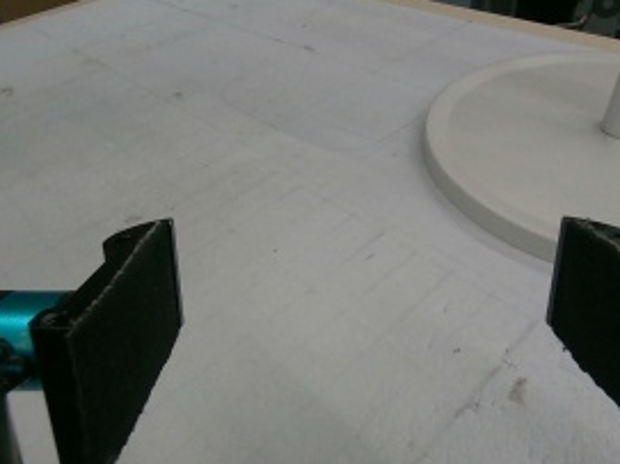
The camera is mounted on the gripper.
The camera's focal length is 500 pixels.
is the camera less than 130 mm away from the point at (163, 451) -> no
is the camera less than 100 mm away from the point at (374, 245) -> no
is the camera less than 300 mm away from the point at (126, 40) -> no
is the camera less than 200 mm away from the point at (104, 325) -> yes
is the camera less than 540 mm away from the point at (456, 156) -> yes
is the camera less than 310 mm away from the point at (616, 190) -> yes
